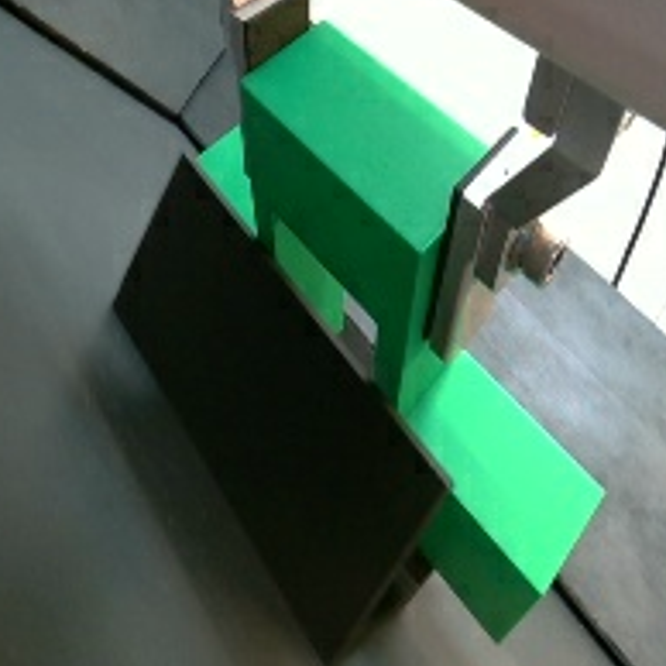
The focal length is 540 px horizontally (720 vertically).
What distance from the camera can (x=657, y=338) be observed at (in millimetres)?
421

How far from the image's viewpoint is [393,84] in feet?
0.449

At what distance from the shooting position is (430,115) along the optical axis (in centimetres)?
13.2

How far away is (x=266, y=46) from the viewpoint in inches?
5.46

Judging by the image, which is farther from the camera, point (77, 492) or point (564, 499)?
point (564, 499)

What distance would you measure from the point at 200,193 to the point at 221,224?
0.49 inches

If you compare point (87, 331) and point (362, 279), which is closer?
point (362, 279)

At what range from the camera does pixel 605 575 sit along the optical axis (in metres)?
0.328

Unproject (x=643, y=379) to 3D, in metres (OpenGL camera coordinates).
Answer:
(0.231, -0.026, -0.401)

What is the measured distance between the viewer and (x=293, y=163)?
0.133 metres

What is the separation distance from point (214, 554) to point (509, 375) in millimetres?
301

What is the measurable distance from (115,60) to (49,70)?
0.107 metres

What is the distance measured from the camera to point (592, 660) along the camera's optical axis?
285 millimetres

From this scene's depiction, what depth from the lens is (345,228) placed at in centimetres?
12.9

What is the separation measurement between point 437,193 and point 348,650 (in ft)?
0.317

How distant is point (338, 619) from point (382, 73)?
0.106m

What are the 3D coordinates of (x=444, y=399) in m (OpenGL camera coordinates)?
(0.033, -0.015, -0.160)

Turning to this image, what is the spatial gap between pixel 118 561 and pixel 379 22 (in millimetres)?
609

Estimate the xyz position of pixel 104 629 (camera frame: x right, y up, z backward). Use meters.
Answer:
(-0.044, -0.043, -0.102)

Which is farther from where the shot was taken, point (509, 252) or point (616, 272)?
point (616, 272)

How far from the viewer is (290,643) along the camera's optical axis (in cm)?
13.5

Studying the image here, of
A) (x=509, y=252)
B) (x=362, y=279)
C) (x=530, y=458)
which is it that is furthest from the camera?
(x=530, y=458)

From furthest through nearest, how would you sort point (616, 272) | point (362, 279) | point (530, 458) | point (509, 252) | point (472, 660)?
point (616, 272) > point (472, 660) > point (530, 458) > point (362, 279) > point (509, 252)
